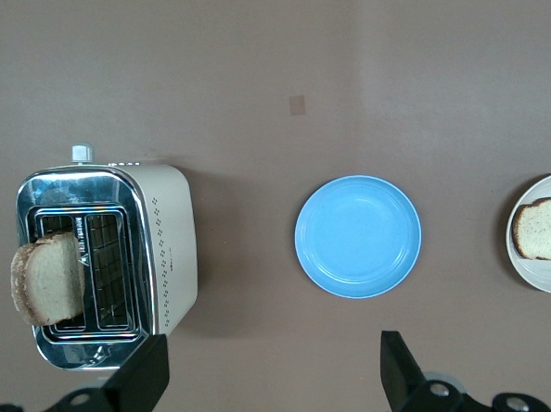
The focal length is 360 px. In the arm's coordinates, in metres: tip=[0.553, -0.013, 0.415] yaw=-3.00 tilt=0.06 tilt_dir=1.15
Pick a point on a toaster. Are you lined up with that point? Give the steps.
Toaster: at (126, 210)
Where the gripper would land: (302, 208)
Offset right in the picture ≈ -0.193 m
Offset up in the picture ≈ 0.026 m
Picture right, in the arm's axes = (cos(yaw), sin(yaw)) = (cos(-3.00), sin(-3.00)) = (-0.990, -0.141)
Picture up, in the arm's axes = (-sin(yaw), cos(yaw)) = (0.141, -0.990)
Move = offset right × picture right + offset up × picture up = -0.193 × (-0.990, -0.141) + 0.026 × (0.141, -0.990) = (0.195, 0.001) m
Goal = tip + move = (0.553, -0.013) + (0.195, 0.001) = (0.748, -0.012) m
Distance to move = √(0.195² + 0.001²) = 0.195 m
Lined up (within 0.02 m)? 0.195 ≥ 0.02, so no
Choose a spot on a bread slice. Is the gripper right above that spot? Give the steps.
Bread slice: at (46, 269)
Where the gripper would land: (302, 208)
Offset right in the picture ≈ -0.277 m
Offset up in the picture ≈ -0.036 m
Picture right, in the arm's axes = (cos(yaw), sin(yaw)) = (cos(-3.00), sin(-3.00)) = (-0.990, -0.141)
Picture up, in the arm's axes = (-sin(yaw), cos(yaw)) = (0.141, -0.990)
Move = offset right × picture right + offset up × picture up = -0.277 × (-0.990, -0.141) + (-0.036) × (0.141, -0.990) = (0.269, 0.075) m
Goal = tip + move = (0.553, -0.013) + (0.269, 0.075) = (0.822, 0.062) m
Distance to move = √(0.269² + 0.075²) = 0.279 m
Lined up (within 0.02 m)? 0.279 ≥ 0.02, so no
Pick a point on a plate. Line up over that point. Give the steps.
Plate: at (357, 230)
Where the gripper would land: (302, 208)
Offset right in the picture ≈ 0.088 m
Offset up in the picture ≈ -0.040 m
Picture right, in the arm's axes = (cos(yaw), sin(yaw)) = (cos(-3.00), sin(-3.00)) = (-0.990, -0.141)
Picture up, in the arm's axes = (-sin(yaw), cos(yaw)) = (0.141, -0.990)
Move = offset right × picture right + offset up × picture up = 0.088 × (-0.990, -0.141) + (-0.040) × (0.141, -0.990) = (-0.093, 0.027) m
Goal = tip + move = (0.553, -0.013) + (-0.093, 0.027) = (0.460, 0.014) m
Distance to move = √((-0.093)² + 0.027²) = 0.097 m
Lined up before moving (within 0.02 m)? 0.097 ≥ 0.02, so no
